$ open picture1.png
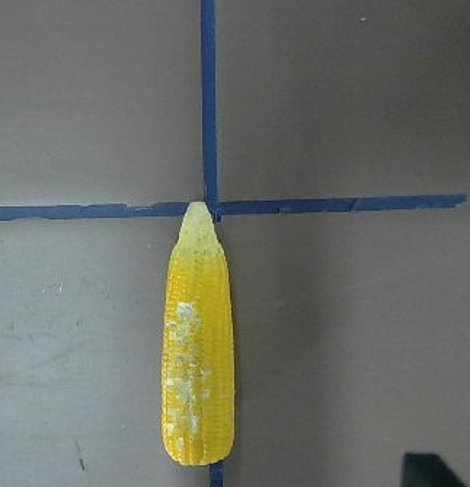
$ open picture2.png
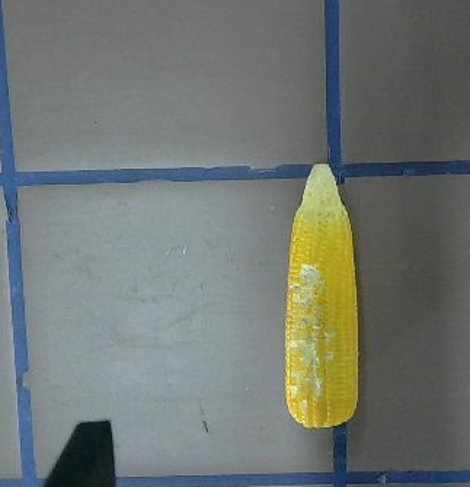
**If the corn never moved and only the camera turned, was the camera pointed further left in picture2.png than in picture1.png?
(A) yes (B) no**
A

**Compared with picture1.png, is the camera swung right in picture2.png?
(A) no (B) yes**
A

